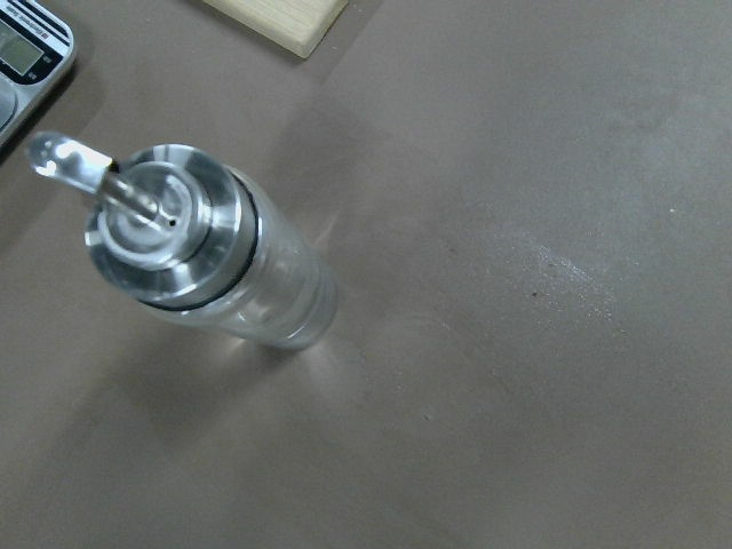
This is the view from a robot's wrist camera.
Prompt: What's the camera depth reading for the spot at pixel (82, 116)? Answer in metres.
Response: 0.360 metres.

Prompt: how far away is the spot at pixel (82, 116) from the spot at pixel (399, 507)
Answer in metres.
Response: 0.326 metres.

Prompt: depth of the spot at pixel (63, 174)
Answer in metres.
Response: 0.122 metres.

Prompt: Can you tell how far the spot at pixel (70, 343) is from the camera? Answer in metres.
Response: 0.333 metres.

